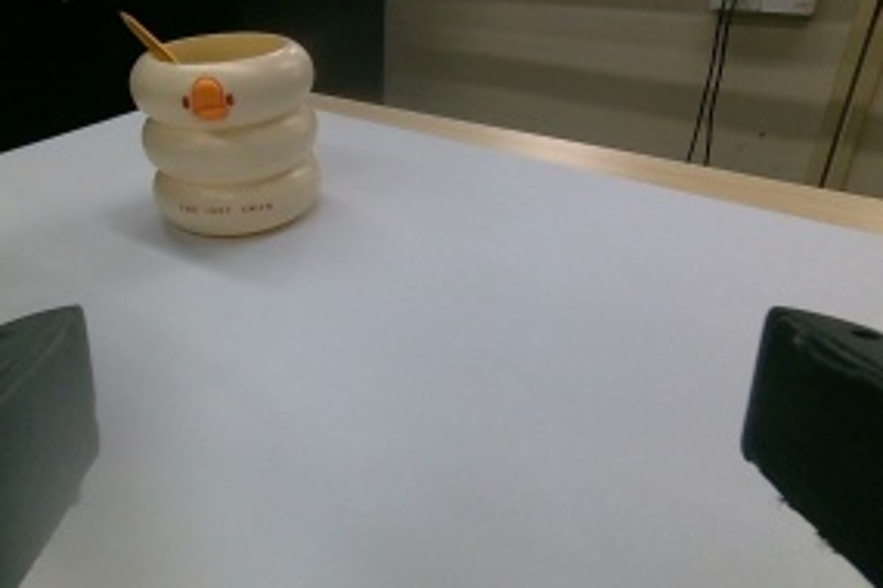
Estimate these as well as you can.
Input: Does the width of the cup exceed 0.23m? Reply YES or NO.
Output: NO.
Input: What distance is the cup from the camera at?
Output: 0.355m.
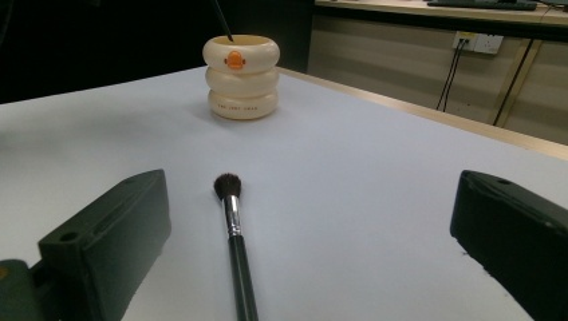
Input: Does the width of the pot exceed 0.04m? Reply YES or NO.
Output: YES.
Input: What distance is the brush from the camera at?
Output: 0.205m.
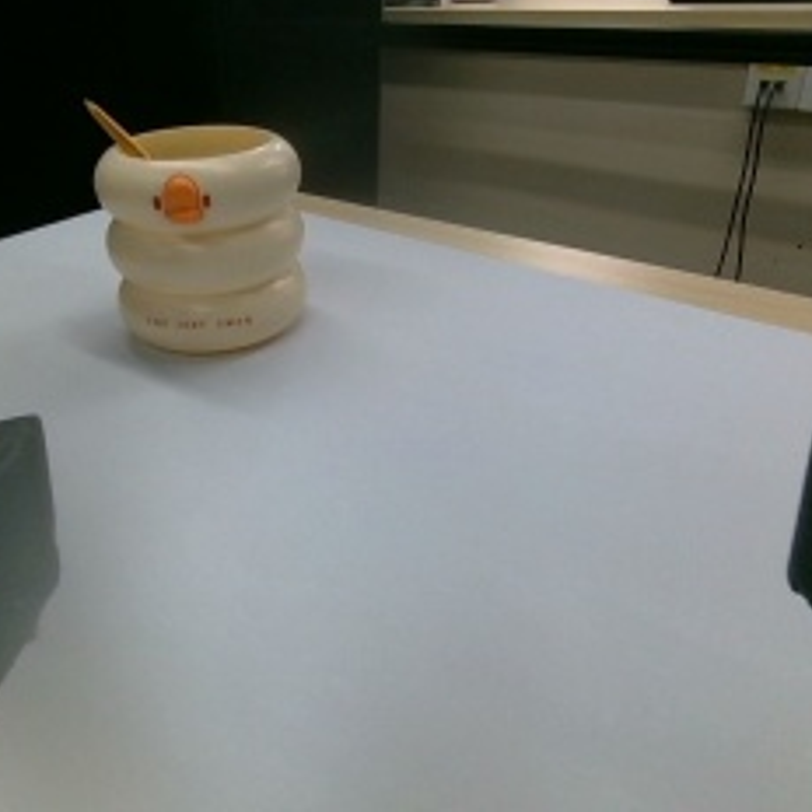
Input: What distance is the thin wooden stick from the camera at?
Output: 0.382m.
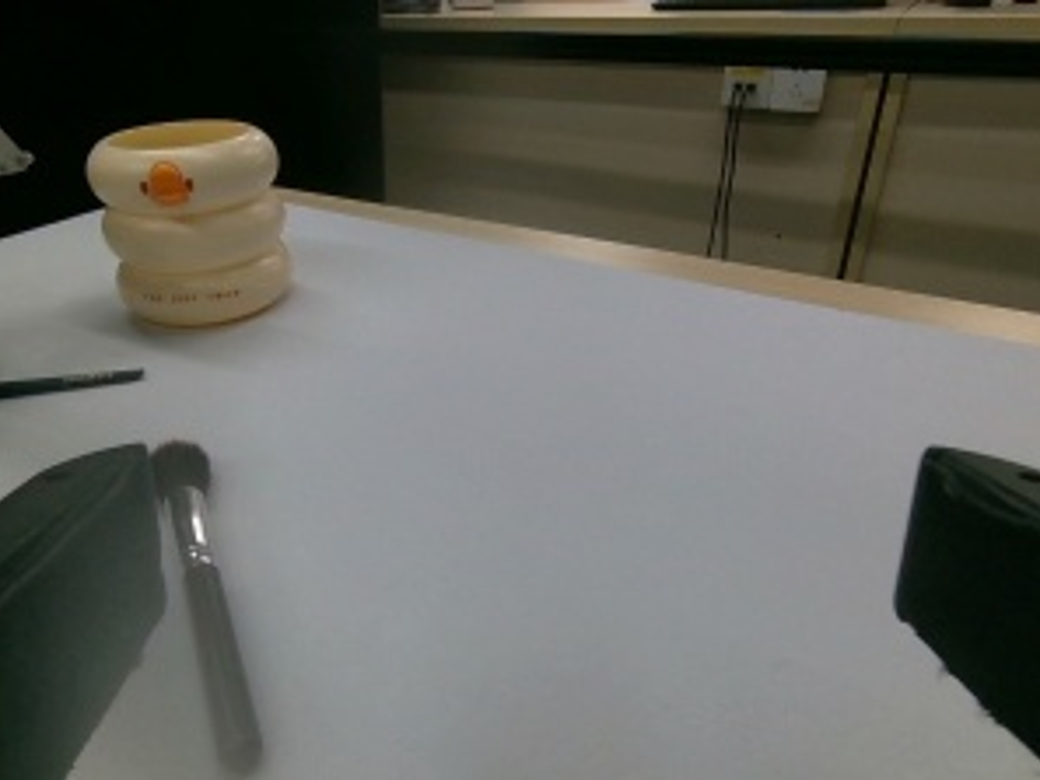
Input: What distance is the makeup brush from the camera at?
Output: 0.234m.
